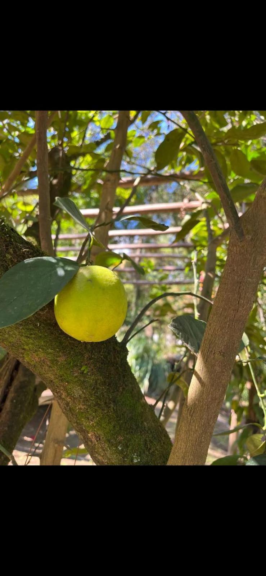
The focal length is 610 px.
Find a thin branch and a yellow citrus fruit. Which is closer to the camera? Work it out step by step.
Thin branch: pixel (43, 183), depth: about 97.5 cm
Yellow citrus fruit: pixel (91, 305), depth: about 64.8 cm
Comparison: 64.8 < 97.5
Answer: yellow citrus fruit
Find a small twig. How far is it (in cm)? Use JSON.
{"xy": [215, 171], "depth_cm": 68.8}
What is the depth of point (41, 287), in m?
0.619
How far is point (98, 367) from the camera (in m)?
0.732
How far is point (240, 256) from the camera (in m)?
0.672
